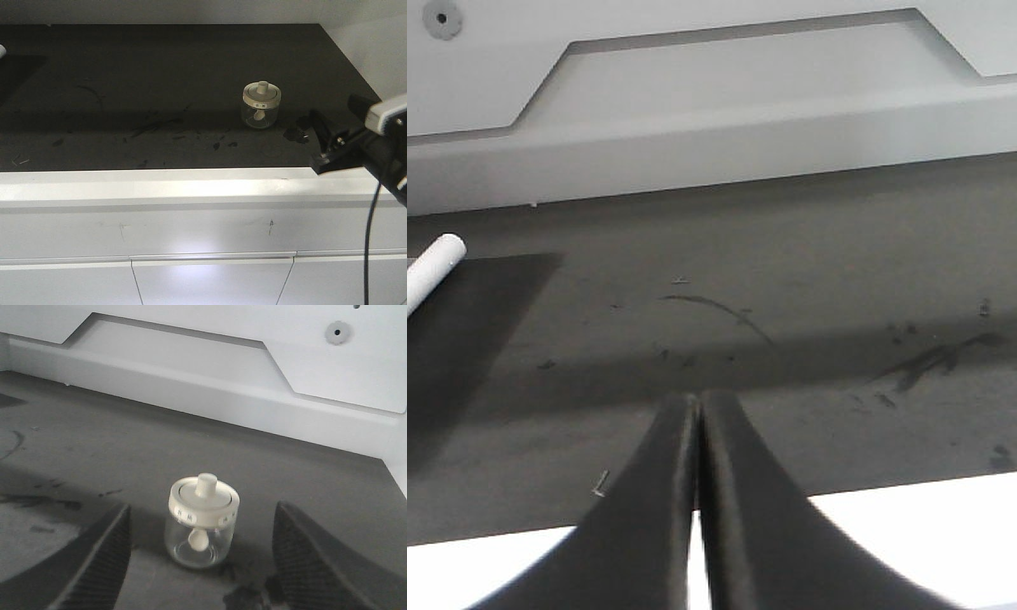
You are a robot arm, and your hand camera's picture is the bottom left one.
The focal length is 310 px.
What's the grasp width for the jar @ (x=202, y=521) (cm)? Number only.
7.7
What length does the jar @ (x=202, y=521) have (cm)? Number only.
11.2
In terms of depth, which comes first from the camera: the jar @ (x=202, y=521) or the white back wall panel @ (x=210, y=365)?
jar
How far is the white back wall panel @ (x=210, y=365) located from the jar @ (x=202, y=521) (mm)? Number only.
633
